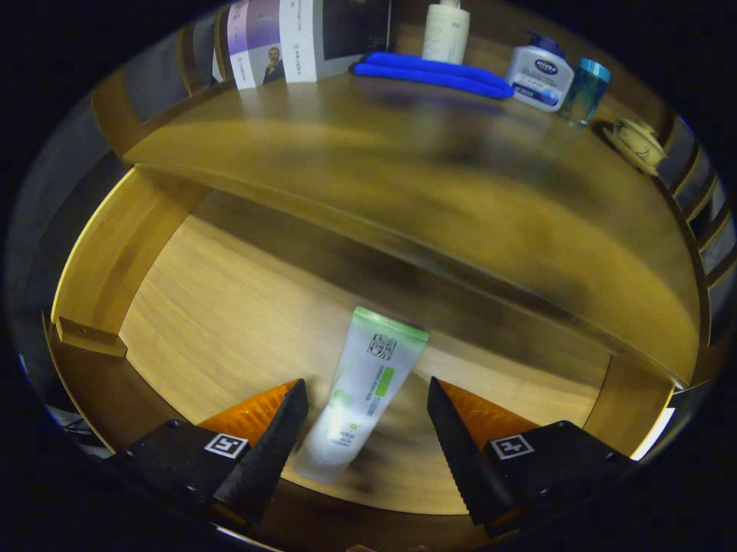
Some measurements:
The straight-line distance between the surface at (199,271) and the surface at (438,305) is 0.208m.
The distance separating the surface at (255,290) and the surface at (271,290) is roughly 0.014m.
The vector from the surface at (442,349) to the surface at (449,333) has a length of 0.015m.
The range from the camera to the surface at (438,305) is 0.181m.
The estimated depth of the surface at (271,290) from the camera is 0.185m.
